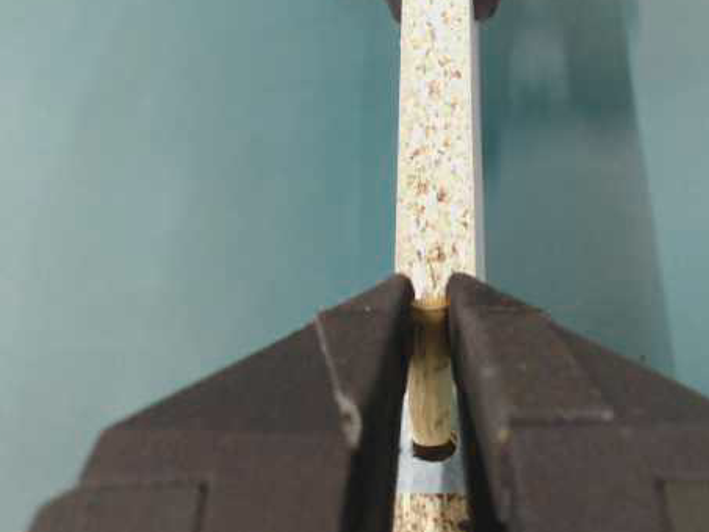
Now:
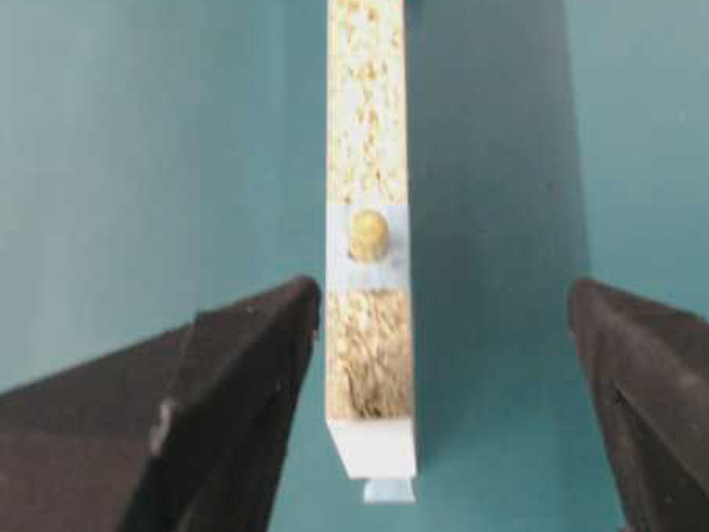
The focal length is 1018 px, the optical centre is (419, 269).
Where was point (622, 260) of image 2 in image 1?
out of view
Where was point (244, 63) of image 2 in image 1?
[319, 236]
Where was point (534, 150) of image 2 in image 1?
[618, 318]
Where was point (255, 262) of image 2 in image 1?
hidden
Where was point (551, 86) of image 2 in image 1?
[634, 252]
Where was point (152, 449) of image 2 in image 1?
on the gripper
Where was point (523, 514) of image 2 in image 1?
out of view
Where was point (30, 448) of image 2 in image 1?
on the gripper
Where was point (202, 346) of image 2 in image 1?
on the gripper
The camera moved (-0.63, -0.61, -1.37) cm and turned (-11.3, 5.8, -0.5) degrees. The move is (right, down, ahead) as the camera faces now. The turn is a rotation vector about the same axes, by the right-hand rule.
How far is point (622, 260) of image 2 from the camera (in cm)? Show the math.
Same point in image 1: out of view, so can't triangulate
Depth by eye ~ 24.5 cm
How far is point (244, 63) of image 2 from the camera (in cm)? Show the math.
Same point in image 1: (319, 236)
Lens distortion: small
Without the rotation = (319, 236) rotated by (11.3, -5.8, 0.5) degrees = (210, 27)
Parallax in y = 27 - 63 = -36 px
Pixels from centre = 27 - 269 = -242 px
Depth = (focal length * move down - pixels from centre * move ahead) / parallax = (1018 * (-0.61) - (-242) * (-1.37)) / (-36) = (-620.98 - 331.54) / (-36) = -952.52 / (-36) = 26.5 cm
